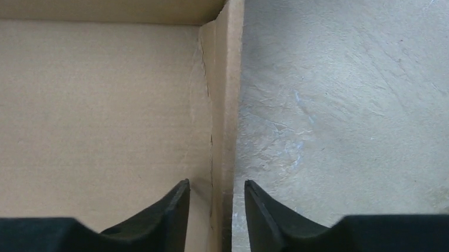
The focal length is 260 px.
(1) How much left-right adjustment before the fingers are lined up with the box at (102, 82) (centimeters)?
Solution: left: 6.3
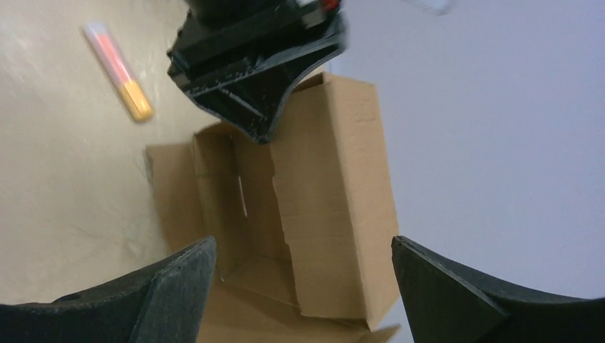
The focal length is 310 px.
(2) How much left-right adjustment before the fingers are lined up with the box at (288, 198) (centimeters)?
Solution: left: 1.4
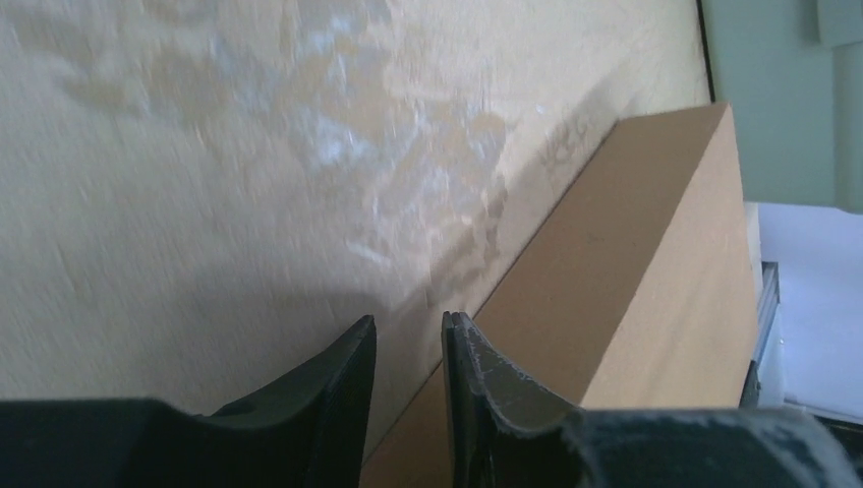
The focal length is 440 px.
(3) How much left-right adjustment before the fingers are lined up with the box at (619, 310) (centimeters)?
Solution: right: 7.6
